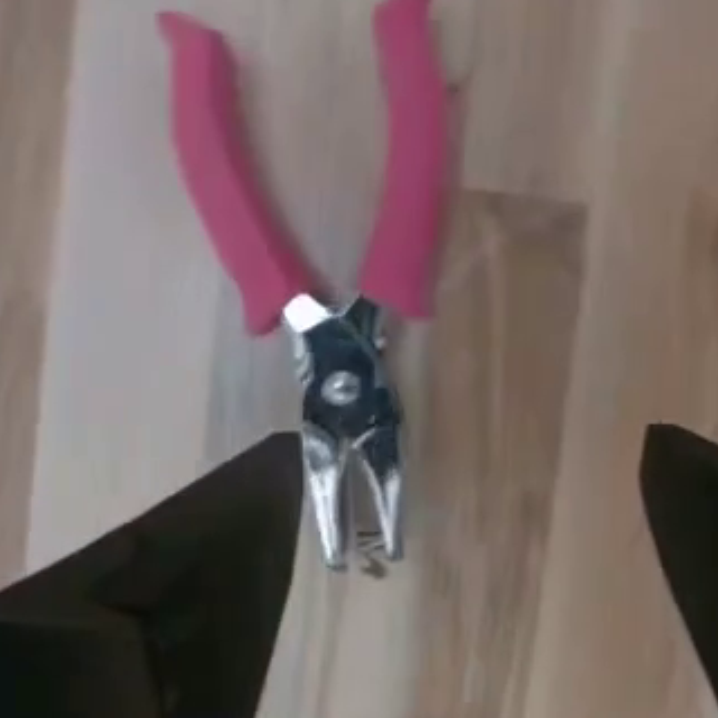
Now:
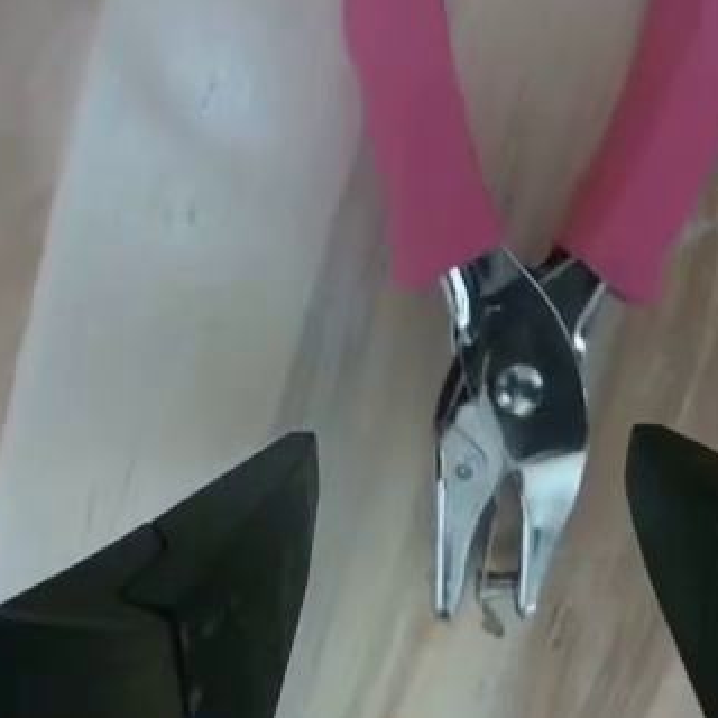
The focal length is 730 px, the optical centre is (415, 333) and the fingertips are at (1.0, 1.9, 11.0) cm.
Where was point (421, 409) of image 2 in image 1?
[298, 419]
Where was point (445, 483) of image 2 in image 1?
[312, 468]
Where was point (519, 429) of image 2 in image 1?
[345, 411]
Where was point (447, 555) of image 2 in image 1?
[326, 522]
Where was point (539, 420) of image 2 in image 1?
[361, 409]
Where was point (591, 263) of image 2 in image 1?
[371, 296]
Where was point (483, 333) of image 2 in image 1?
[307, 351]
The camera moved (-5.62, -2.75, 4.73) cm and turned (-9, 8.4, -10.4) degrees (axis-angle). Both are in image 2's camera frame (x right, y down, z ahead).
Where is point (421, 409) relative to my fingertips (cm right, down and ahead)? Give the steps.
Match in image 1: (298, 419)
Lens distortion: small
Without the rotation = (298, 419) rotated by (9, -8.4, 10.4) degrees = (182, 272)
Disparity in x = 182 - 421 = -239 px
Pixels from centre = 182 - 415 = -233 px
Depth = (focal length · move right - pixels from centre · move ahead) / disparity = (730 · (-5.62) - (-233) · 4.73) / (-239) = (-4102.6 - (-1102.09)) / (-239) = -3000.51 / (-239) = 12.6 cm
Right of the camera = (x - centre x) · depth / focal length = (421 - 415) · 12.6 / 730 = 0.1 cm
Down from the camera = (y - centre y) · depth / focal length = (409 - 333) · 12.6 / 730 = 1.3 cm
Offset = (right, down, depth) - fingertips = (0.1, 1.3, 12.6) - (1.0, 1.9, 11.0) = (-0.9, -0.6, 1.6) cm
Between the fingers? no
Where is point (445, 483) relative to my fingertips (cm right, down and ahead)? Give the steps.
Match in image 1: (312, 468)
Lens distortion: small
Without the rotation = (312, 468) rotated by (9, -8.4, 10.4) degrees = (189, 324)
Disparity in x = 189 - 445 = -256 px
Pixels from centre = 189 - 415 = -226 px
Depth = (focal length · move right - pixels from centre · move ahead) / disparity = (730 · (-5.62) - (-226) · 4.73) / (-256) = (-4102.6 - (-1068.98)) / (-256) = -3033.62 / (-256) = 11.9 cm
Right of the camera = (x - centre x) · depth / focal length = (445 - 415) · 11.9 / 730 = 0.5 cm
Down from the camera = (y - centre y) · depth / focal length = (483 - 333) · 11.9 / 730 = 2.4 cm
Offset = (right, down, depth) - fingertips = (0.5, 2.4, 11.9) - (1.0, 1.9, 11.0) = (-0.5, 0.5, 0.9) cm
Between the fingers? maybe
